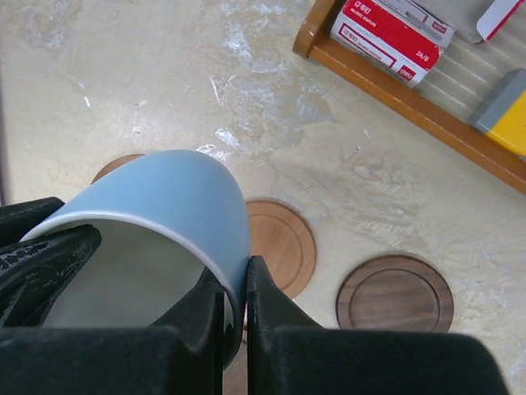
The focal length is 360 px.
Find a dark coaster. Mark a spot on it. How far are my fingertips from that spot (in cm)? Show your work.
Where the fingertips would meet: pixel (236, 263), depth: about 15.0 cm
Dark coaster: pixel (394, 292), depth: about 28.6 cm
Ahead = object depth - fingertip depth = 28.6 - 15.0 = 13.6 cm
Right of the fingertips: about 12.6 cm
Down from the fingertips: about 3.9 cm
Distance = sqrt(ahead^2 + right^2 + down^2) = sqrt(13.6^2 + 12.6^2 + 3.9^2) = 18.9 cm
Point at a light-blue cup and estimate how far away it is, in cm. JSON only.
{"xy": [169, 213], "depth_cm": 11.0}
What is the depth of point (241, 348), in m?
0.316
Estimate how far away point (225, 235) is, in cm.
12.5
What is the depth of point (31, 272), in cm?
10.5
